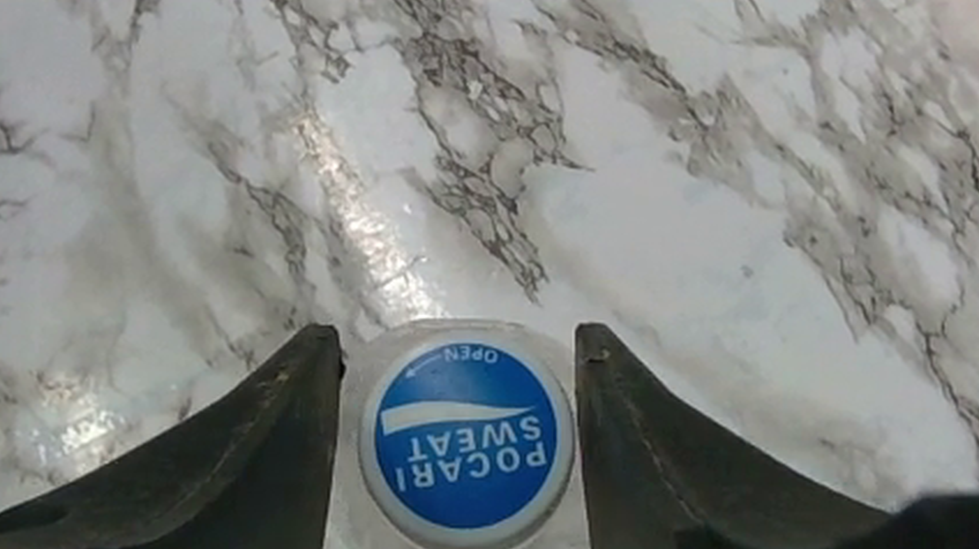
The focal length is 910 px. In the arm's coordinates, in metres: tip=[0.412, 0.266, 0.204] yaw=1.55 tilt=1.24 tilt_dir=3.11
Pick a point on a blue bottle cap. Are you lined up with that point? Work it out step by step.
Blue bottle cap: pixel (490, 499)
Spot straight below the gripper: (470, 471)
Offset right in the picture ≈ 0.005 m
Offset up in the picture ≈ -0.023 m
Picture right, in the arm's axes = (cos(yaw), sin(yaw)) = (cos(1.55), sin(1.55)) = (0.021, 1.000)
Picture up, in the arm's axes = (-sin(yaw), cos(yaw)) = (-1.000, 0.021)
Move = offset right × picture right + offset up × picture up = 0.005 × (0.021, 1.000) + (-0.023) × (-1.000, 0.021) = (0.023, 0.005) m
New position = tip + move = (0.412, 0.266) + (0.023, 0.005) = (0.435, 0.271) m
Distance to move = √(0.023² + 0.005²) = 0.024 m
Lined up (within 0.02 m)? 0.024 ≥ 0.02, so no
